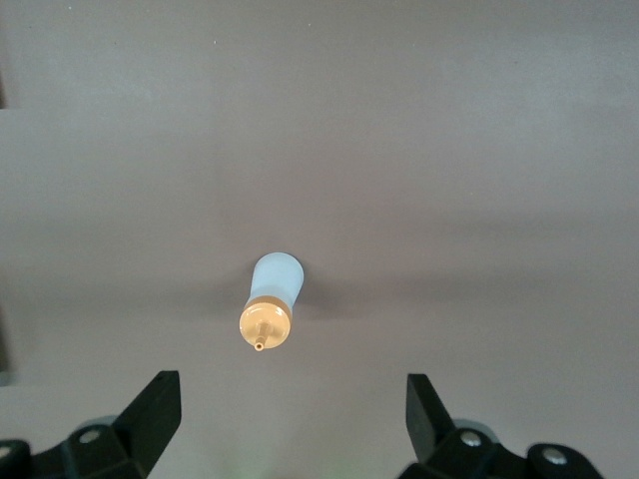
Question: Depth of the surface at 266,78 from the viewer?
A: 90.3 centimeters
B: 26.0 centimeters
C: 48.5 centimeters
D: 14.0 centimeters
Answer: C

Question: What depth would a depth sensor at the camera report for the surface at 496,134?
A: 100.4 centimeters
B: 50.4 centimeters
C: 12.7 centimeters
D: 25.3 centimeters
Answer: B

Question: Which one is closer up, the surface at 151,388 or the surface at 538,182?
A: the surface at 538,182
B: the surface at 151,388
Answer: B

Question: Say the depth of the surface at 60,83.
A: 91.5 centimeters
B: 25.7 centimeters
C: 48.5 centimeters
D: 172.6 centimeters
Answer: C

Question: Please tell me the depth of the surface at 569,388 as seen from the camera.
A: 29.9 centimeters
B: 60.3 centimeters
C: 14.9 centimeters
Answer: B

Question: From the surface at 60,83, how far is the surface at 284,107?
A: 42.0 centimeters
B: 19.3 centimeters
C: 28.5 centimeters
Answer: C

Question: what is distance of the surface at 284,107 to the camera
A: 28.9 centimeters
B: 49.4 centimeters
Answer: B

